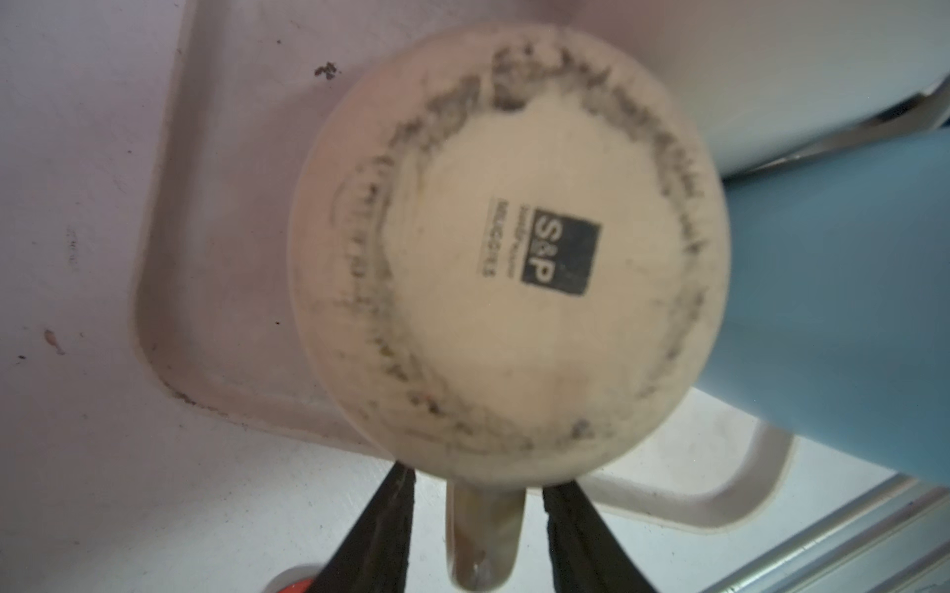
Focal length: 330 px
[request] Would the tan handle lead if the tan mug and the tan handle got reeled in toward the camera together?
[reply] no
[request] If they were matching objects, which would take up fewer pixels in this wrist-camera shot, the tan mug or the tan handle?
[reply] the tan handle
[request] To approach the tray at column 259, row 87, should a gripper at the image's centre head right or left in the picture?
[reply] left
